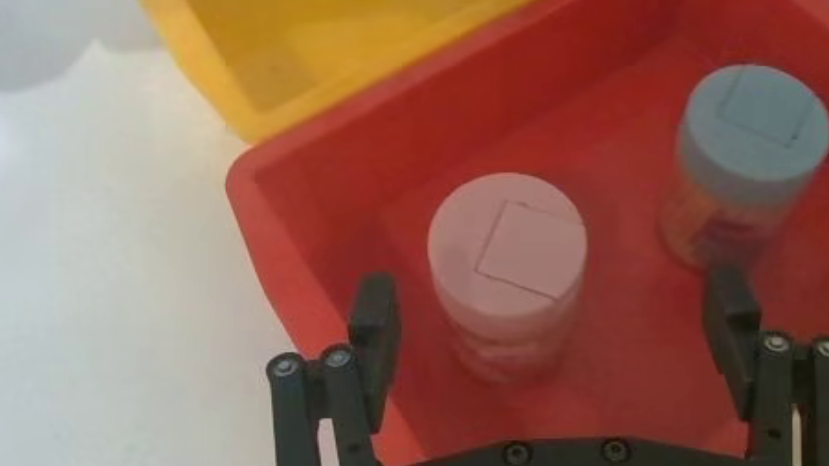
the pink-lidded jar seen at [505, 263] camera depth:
22 centimetres
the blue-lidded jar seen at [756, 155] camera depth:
24 centimetres
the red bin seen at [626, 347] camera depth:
28 centimetres
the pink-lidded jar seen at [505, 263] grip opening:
5 centimetres
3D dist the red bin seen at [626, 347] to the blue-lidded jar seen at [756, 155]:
10 centimetres
